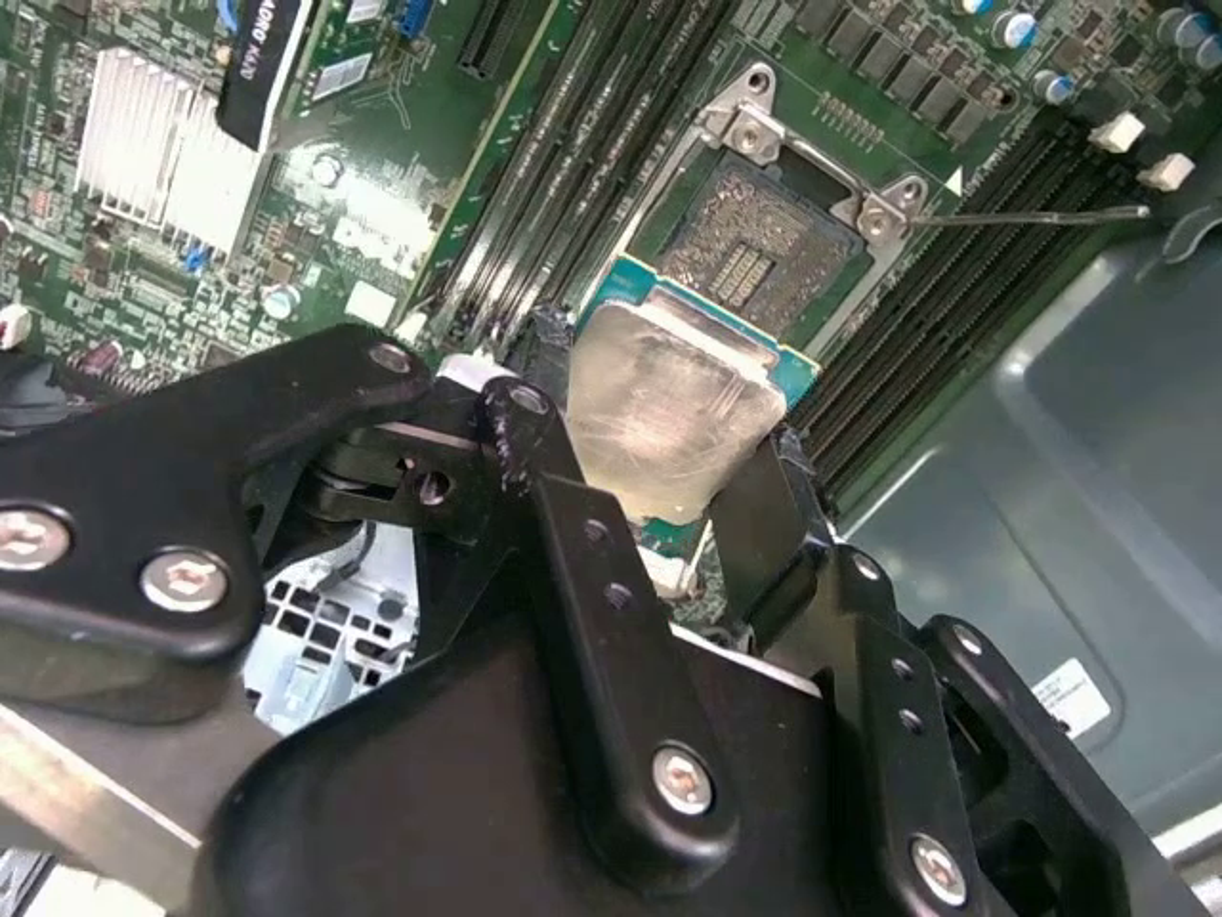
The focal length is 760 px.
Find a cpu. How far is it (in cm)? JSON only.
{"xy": [659, 409], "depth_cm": 14.4}
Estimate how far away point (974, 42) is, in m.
0.20
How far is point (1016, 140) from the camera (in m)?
0.21
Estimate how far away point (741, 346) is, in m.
0.14
